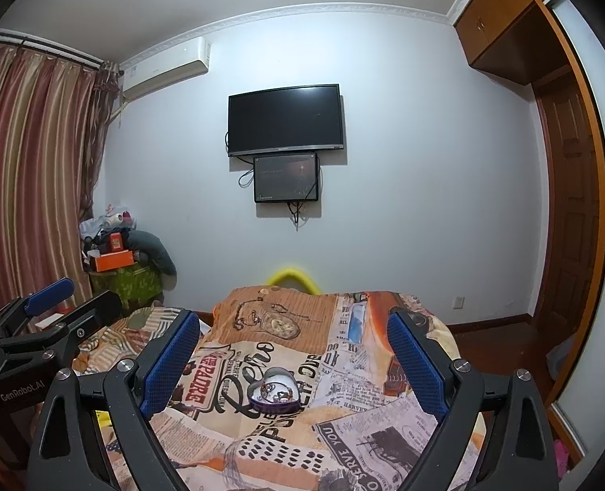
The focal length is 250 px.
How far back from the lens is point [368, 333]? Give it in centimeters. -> Estimated at 75.9 centimeters.
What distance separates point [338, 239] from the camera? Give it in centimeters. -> Its depth is about 154.6 centimeters.
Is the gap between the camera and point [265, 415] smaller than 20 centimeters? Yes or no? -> No
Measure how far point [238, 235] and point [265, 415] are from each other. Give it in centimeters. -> I get 135.5 centimeters.
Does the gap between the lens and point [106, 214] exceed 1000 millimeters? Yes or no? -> Yes
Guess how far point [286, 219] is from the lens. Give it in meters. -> The camera is 1.565 meters from point [286, 219].
